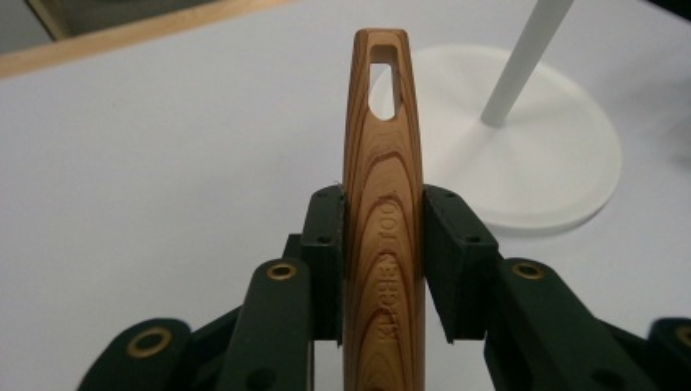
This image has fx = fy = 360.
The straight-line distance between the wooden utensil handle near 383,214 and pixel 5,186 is 28 centimeters.
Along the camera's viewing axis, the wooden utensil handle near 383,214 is 9 centimeters out.
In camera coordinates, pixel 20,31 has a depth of 108 centimeters.
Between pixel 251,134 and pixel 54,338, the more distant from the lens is pixel 251,134.
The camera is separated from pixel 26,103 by 29 centimeters.
